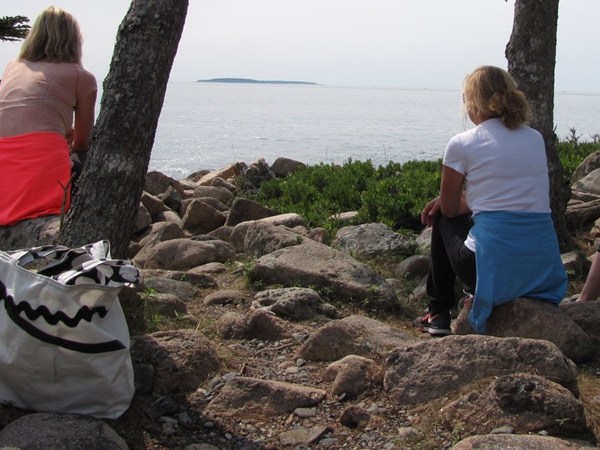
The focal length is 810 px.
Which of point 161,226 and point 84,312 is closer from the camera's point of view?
point 84,312

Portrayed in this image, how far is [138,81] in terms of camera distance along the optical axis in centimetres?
440

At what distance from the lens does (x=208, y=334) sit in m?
4.98

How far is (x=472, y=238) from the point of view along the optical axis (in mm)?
4623

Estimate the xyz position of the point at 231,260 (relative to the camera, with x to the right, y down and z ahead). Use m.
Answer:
(-0.59, 0.31, 7.15)

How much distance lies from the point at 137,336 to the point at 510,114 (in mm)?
2409

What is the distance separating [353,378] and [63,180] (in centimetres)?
218

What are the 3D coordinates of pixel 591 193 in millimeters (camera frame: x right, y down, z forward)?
(3321, -360, 9014)

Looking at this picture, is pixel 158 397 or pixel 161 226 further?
pixel 161 226

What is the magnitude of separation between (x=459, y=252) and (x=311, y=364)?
1.09m

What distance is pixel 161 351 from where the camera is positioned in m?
4.05

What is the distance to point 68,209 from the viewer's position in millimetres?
4709

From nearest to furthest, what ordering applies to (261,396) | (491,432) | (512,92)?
1. (491,432)
2. (261,396)
3. (512,92)

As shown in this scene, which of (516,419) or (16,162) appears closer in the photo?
(516,419)

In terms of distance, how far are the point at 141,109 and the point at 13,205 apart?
1.10 metres

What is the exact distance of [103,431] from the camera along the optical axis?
3292 millimetres

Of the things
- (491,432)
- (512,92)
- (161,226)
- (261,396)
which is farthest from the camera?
(161,226)

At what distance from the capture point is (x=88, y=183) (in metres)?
4.43

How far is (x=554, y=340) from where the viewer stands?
4267 millimetres

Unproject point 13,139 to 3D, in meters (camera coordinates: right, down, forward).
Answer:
(-1.68, -0.50, 4.91)

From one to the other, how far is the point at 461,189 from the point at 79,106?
240 cm

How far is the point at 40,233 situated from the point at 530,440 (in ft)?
10.0

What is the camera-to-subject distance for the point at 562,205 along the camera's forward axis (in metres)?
7.01
